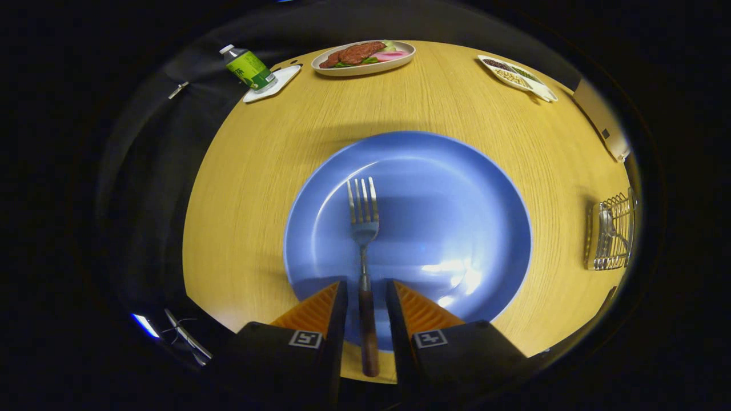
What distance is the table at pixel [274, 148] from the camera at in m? 0.225
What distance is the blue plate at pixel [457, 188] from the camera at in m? 0.151
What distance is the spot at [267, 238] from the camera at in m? 0.192
